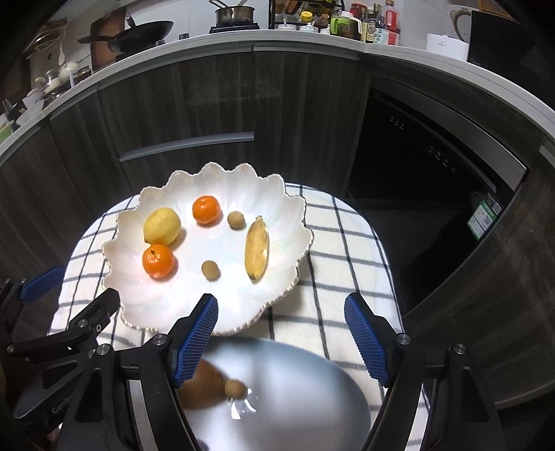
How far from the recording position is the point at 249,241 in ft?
0.930

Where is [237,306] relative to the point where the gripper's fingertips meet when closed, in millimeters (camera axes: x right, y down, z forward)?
(-54, 46, 116)

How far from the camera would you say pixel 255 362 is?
204 mm

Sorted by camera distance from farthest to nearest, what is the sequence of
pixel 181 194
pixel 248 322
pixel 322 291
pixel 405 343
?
pixel 181 194, pixel 322 291, pixel 248 322, pixel 405 343

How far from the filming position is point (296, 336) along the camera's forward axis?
234mm

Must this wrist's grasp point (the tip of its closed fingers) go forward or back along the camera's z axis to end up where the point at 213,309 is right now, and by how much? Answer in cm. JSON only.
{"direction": "back", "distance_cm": 2.1}

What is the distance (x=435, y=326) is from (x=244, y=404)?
47.3 centimetres

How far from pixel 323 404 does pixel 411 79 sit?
0.676m

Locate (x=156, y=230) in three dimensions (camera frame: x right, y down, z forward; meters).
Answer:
(-0.174, -0.011, 0.263)

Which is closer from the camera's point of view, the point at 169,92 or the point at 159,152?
the point at 169,92

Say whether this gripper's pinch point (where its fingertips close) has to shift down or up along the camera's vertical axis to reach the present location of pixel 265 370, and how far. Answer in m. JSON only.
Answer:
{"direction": "down", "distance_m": 0.106}

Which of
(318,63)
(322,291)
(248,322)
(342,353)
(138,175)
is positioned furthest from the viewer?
(138,175)

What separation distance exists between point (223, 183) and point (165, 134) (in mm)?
548

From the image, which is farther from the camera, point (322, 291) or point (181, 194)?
point (181, 194)

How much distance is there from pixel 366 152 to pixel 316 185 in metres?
0.296

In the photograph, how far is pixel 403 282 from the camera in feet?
1.814

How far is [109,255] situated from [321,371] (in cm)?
30.1

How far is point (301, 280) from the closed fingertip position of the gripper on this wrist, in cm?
15.8

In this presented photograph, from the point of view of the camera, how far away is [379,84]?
49.9 centimetres

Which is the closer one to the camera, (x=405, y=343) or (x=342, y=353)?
(x=405, y=343)

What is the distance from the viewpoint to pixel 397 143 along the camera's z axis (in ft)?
1.656

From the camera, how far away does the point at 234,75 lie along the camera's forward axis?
1.756 feet

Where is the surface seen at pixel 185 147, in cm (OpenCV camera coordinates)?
(-36.5, -34.8, 71.3)

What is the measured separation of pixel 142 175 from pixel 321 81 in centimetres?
80.6

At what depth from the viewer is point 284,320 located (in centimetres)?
24.7

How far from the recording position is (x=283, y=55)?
497mm

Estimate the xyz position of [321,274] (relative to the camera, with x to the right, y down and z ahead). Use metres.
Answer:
(0.055, 0.050, 0.289)
